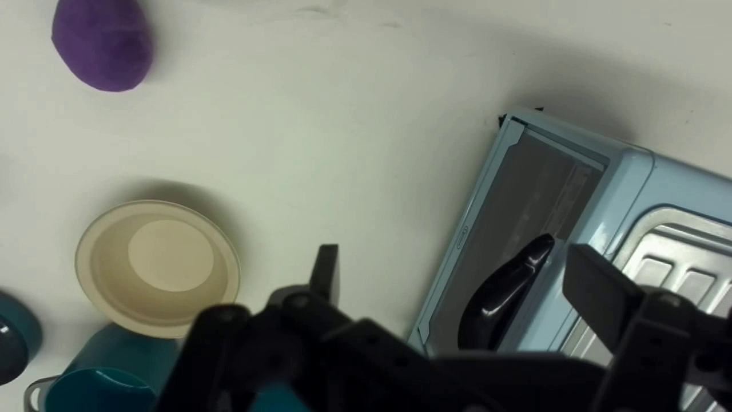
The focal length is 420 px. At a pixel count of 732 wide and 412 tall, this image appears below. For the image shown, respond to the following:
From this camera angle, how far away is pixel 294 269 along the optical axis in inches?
18.88

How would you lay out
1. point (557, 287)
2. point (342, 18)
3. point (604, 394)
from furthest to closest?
point (342, 18) → point (557, 287) → point (604, 394)

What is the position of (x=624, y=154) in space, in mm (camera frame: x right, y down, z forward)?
(153, -31, 251)

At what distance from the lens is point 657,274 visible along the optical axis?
10.92 inches

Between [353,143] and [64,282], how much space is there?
35.0 centimetres

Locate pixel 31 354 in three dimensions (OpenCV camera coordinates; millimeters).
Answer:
(-371, 163, 464)

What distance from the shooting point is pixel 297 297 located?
0.116 m

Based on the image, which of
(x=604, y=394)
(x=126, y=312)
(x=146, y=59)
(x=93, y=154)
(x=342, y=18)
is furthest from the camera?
(x=126, y=312)

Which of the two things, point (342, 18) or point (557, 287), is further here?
point (342, 18)

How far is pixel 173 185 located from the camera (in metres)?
0.429

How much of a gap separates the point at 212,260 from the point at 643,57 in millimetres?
498

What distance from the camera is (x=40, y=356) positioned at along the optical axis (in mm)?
491

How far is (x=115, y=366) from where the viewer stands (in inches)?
16.37

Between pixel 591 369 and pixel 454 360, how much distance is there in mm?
30

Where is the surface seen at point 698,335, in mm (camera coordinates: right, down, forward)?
(87, 34, 110)

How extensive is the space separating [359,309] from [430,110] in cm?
24.9

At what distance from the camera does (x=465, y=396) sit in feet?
0.243

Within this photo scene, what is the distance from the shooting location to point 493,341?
11.65 inches

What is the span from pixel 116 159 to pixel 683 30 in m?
0.576

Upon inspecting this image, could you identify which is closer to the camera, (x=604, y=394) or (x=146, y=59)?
(x=604, y=394)

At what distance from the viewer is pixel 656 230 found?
0.861 ft

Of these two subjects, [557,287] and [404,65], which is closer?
[557,287]

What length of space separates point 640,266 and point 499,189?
0.146 m
